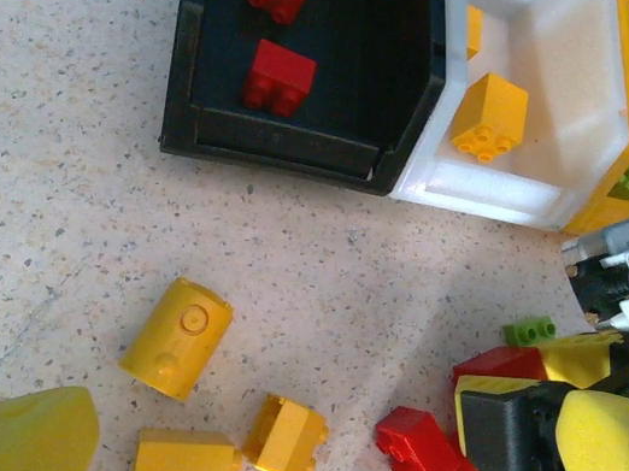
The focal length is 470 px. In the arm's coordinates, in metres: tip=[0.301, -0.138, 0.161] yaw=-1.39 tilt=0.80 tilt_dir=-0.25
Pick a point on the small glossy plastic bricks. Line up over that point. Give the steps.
Small glossy plastic bricks: at (184, 339)
Where the gripper would land: (205, 378)
Offset right in the picture ≈ -0.015 m
Offset up in the picture ≈ 0.018 m
Picture right, in the arm's axes = (cos(yaw), sin(yaw)) = (cos(-1.39), sin(-1.39)) = (0.180, -0.984)
Picture up, in the arm's axes = (-sin(yaw), cos(yaw)) = (0.984, 0.180)
Move = offset right · picture right + offset up · picture up = -0.015 · (0.180, -0.984) + 0.018 · (0.984, 0.180) = (0.015, 0.018) m
Target = tip + move = (0.301, -0.138) + (0.015, 0.018) = (0.316, -0.120) m
Length of the move = √(0.015² + 0.018²) = 0.023 m
Lined up to begin with (within 0.02 m)? 0.023 ≥ 0.02, so no
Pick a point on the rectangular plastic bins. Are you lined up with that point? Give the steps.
Rectangular plastic bins: at (295, 152)
Where the gripper would land: (205, 378)
Offset right in the picture ≈ 0.031 m
Offset up in the picture ≈ 0.108 m
Picture right, in the arm's axes = (cos(yaw), sin(yaw)) = (cos(-1.39), sin(-1.39)) = (0.180, -0.984)
Picture up, in the arm's axes = (-sin(yaw), cos(yaw)) = (0.984, 0.180)
Move = offset right · picture right + offset up · picture up = 0.031 · (0.180, -0.984) + 0.108 · (0.984, 0.180) = (0.112, -0.011) m
Target = tip + move = (0.301, -0.138) + (0.112, -0.011) = (0.413, -0.149) m
Length of the move = √(0.112² + (-0.011)²) = 0.113 m
Lined up (within 0.02 m)? 0.113 ≥ 0.02, so no
